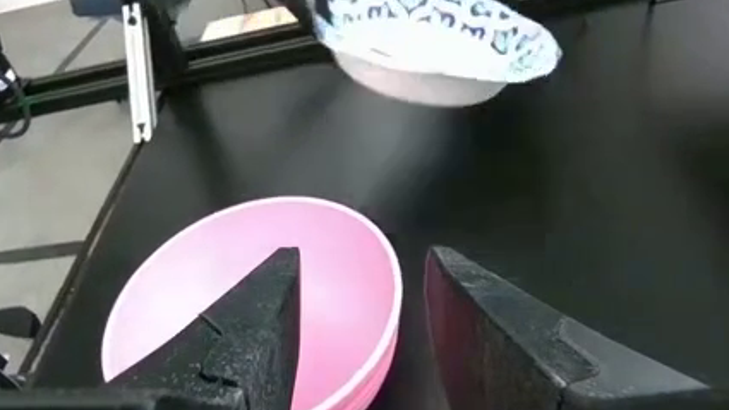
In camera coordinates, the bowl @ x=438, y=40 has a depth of 44.2 cm.
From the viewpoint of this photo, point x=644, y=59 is 50.4 cm away.
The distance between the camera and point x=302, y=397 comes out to 30.3 cm.
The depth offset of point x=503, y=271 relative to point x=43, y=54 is -279.7 cm.
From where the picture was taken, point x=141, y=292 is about 29.7 cm away.
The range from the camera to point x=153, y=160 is 53.6 cm.
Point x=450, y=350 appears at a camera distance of 9.5 cm.
